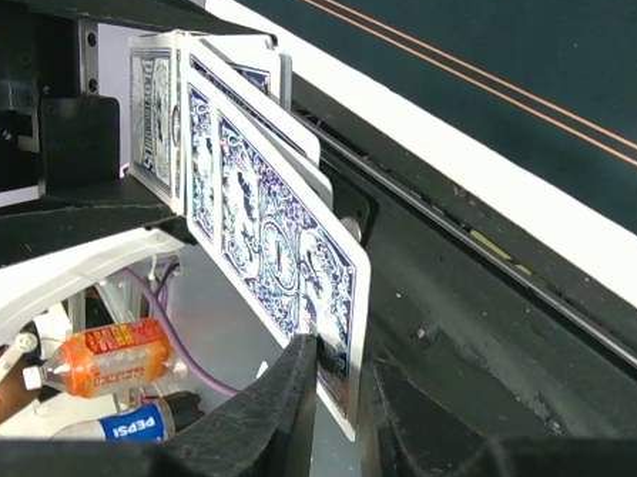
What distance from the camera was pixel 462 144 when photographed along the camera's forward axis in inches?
14.92

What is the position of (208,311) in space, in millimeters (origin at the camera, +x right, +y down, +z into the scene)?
(-146, 98, 757)

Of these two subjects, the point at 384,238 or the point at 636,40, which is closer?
the point at 636,40

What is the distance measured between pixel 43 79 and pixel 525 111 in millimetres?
256

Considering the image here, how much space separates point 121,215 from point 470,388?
27.6 centimetres

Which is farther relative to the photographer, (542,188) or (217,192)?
(542,188)

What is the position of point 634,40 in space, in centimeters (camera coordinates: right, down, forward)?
(16.0, -10.0, 28.0)

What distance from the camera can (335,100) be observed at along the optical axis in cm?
48.9

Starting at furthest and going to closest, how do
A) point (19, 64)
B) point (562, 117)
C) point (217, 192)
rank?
point (562, 117), point (19, 64), point (217, 192)

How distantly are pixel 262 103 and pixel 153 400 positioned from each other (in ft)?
2.394

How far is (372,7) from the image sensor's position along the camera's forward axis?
432 mm

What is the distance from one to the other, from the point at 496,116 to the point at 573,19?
7.0 cm

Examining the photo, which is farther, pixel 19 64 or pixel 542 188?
pixel 542 188

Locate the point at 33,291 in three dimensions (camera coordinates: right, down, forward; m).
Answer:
(-0.225, 0.042, 0.451)

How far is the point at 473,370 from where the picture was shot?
39.3cm

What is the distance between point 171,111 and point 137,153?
0.213ft

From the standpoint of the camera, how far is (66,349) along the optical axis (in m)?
0.813

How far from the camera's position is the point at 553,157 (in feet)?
1.065

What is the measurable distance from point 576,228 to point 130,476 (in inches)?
12.93

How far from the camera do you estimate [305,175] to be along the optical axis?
0.470 feet

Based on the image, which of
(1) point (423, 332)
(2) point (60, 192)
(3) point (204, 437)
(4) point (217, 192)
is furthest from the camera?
(1) point (423, 332)

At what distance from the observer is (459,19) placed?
36.7 centimetres

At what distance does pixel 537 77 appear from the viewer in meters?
0.327
